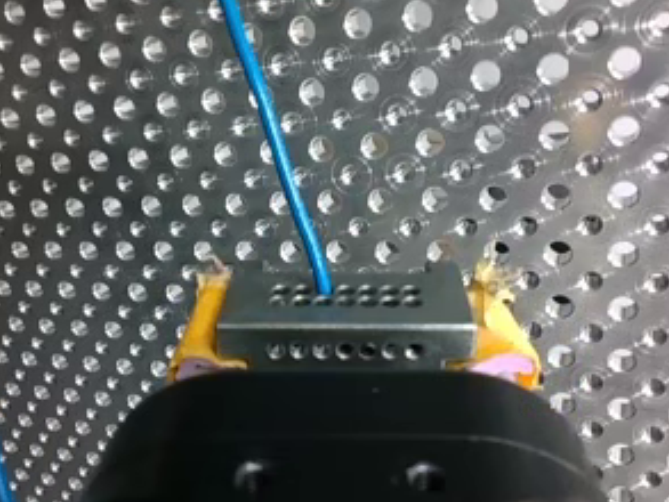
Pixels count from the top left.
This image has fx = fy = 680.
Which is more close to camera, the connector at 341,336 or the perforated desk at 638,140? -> The connector.
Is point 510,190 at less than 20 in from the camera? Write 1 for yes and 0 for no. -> 1
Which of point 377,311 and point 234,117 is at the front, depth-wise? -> Point 377,311.
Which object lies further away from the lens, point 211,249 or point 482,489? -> Point 211,249.
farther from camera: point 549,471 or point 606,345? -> Point 606,345.
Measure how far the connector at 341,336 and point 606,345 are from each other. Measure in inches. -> Roughly 5.9 in.
